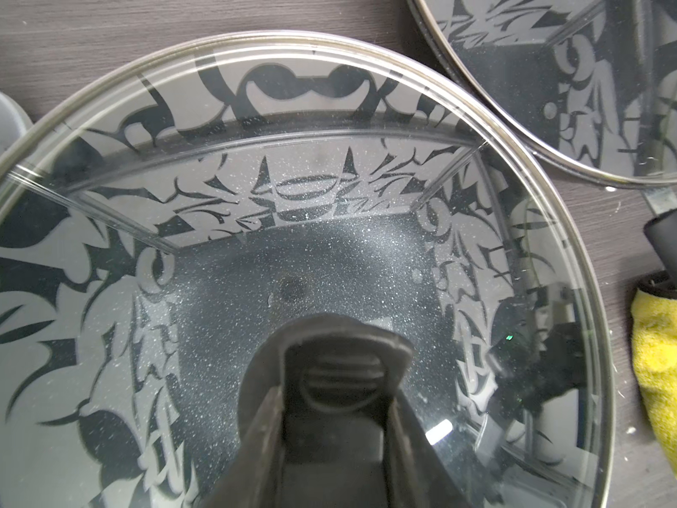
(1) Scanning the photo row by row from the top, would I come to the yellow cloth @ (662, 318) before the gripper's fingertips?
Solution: yes
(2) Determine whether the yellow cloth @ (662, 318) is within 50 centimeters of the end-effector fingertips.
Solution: yes
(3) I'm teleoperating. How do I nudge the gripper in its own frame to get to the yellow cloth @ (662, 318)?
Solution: right by 27.9 centimeters, then down by 7.1 centimeters, then forward by 12.3 centimeters
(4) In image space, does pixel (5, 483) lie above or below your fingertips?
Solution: below
